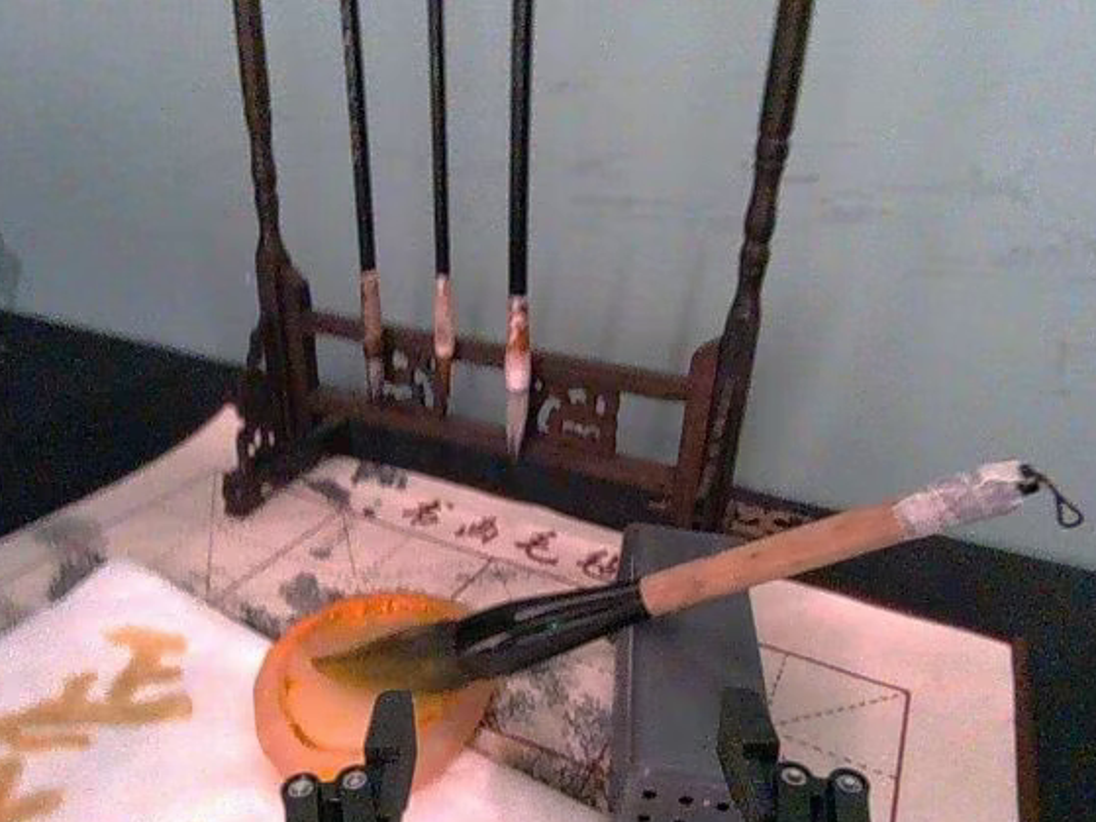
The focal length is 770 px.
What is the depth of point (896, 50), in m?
0.354
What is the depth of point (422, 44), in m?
0.461
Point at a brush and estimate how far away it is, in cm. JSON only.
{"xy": [444, 656], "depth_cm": 28.9}
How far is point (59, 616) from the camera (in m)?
0.351
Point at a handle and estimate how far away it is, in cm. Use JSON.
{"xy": [993, 489], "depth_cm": 20.8}
